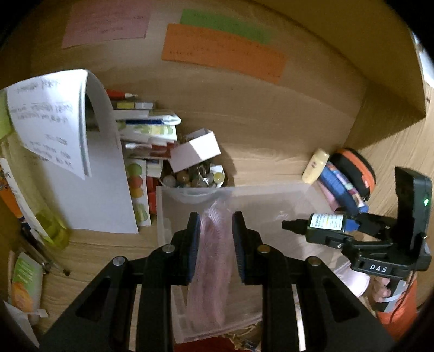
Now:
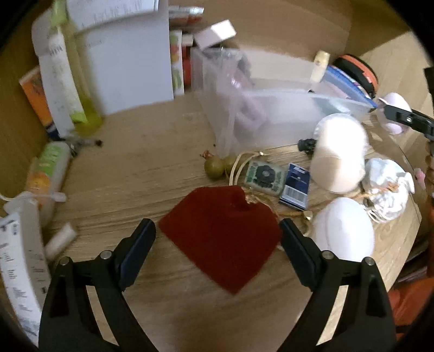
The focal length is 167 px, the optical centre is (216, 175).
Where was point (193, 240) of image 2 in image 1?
out of view
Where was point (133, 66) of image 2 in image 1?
[92, 199]
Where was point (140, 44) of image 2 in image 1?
[94, 179]
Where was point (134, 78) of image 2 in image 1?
[95, 210]
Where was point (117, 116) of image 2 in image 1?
[82, 239]
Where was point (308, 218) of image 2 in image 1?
out of view
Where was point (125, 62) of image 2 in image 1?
[82, 192]
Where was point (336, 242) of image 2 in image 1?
out of view
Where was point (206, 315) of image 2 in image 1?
out of view
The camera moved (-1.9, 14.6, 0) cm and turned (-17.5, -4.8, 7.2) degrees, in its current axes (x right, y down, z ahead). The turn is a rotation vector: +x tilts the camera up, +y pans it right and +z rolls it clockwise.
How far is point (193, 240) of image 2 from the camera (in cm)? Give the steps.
In image 1: out of view, so can't triangulate
Estimated depth ≈ 11.3 cm
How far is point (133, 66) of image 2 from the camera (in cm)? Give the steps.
In image 1: (92, 199)
Lens distortion: too large to triangulate
Estimated depth ≈ 17.2 cm
